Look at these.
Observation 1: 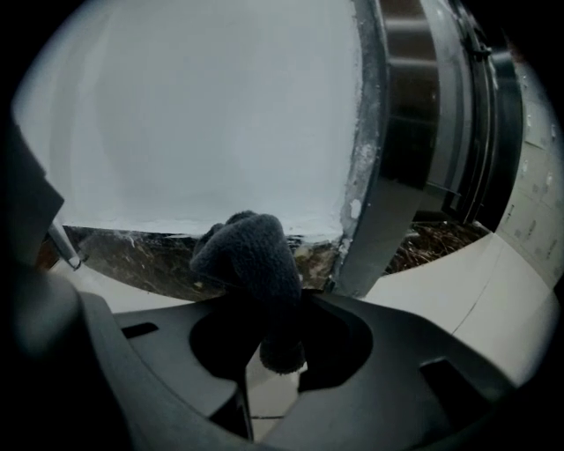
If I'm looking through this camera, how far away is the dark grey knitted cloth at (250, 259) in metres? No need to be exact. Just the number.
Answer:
0.08
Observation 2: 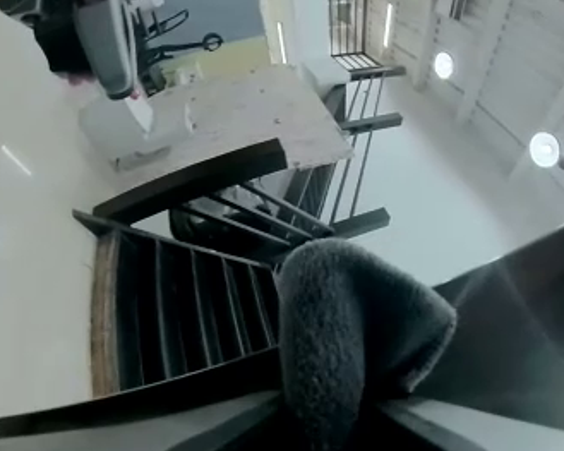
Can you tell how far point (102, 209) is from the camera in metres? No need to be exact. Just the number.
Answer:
1.58
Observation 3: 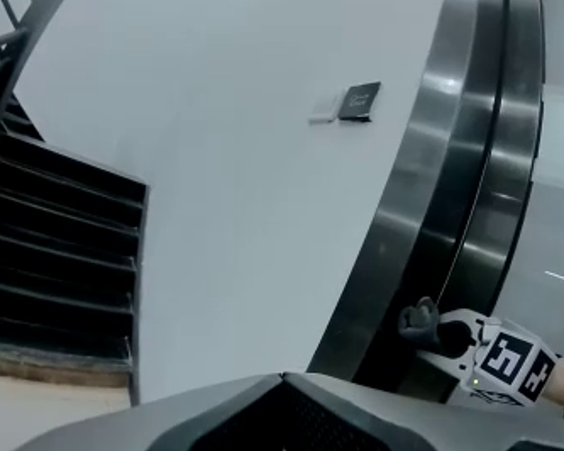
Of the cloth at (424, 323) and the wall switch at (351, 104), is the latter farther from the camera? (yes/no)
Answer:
Yes.
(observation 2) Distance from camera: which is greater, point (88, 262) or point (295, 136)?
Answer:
point (295, 136)
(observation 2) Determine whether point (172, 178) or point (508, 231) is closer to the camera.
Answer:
point (172, 178)
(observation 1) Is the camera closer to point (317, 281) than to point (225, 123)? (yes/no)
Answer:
No.
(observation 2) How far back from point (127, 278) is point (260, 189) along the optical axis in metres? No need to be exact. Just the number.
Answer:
0.37
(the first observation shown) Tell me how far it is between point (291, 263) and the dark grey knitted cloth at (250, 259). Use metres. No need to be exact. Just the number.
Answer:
0.03
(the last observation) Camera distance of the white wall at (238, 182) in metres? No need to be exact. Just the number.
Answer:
0.82
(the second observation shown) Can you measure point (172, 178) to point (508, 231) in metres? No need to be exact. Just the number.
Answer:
4.04
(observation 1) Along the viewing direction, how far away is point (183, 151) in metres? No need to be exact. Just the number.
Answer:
0.09
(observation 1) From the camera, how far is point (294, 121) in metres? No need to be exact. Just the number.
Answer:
0.09
